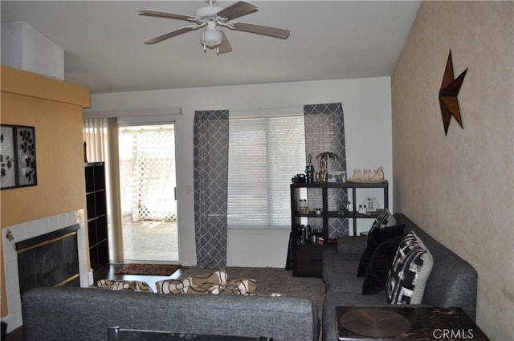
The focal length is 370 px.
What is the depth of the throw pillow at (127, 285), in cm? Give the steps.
Opposite edges: (95, 284), (151, 287)
True size ≈ 30.8 cm
Size in the image = √((151 − 95)² + (287 − 284)²) = 56 px
Distance = focal length × true size ÷ size in the image = 370 × 30.8 ÷ 56 = 203.5 cm
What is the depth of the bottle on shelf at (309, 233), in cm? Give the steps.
Opposite edges: (309, 224), (309, 243)
True size ≈ 23.8 cm
Size in the image = 243 − 224 = 19 px
Distance = focal length × true size ÷ size in the image = 370 × 23.8 ÷ 19 = 463.5 cm
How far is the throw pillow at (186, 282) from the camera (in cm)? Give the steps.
Opposite edges: (156, 288), (227, 276)
True size ≈ 40.2 cm
Size in the image = √((227 − 156)² + (288 − 276)²) = 72 px
Distance = focal length × true size ÷ size in the image = 370 × 40.2 ÷ 72 = 206.6 cm
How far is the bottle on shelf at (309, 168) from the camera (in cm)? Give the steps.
Opposite edges: (309, 153), (309, 182)
True size ≈ 36.8 cm
Size in the image = 182 − 153 = 29 px
Distance = focal length × true size ÷ size in the image = 370 × 36.8 ÷ 29 = 469.5 cm
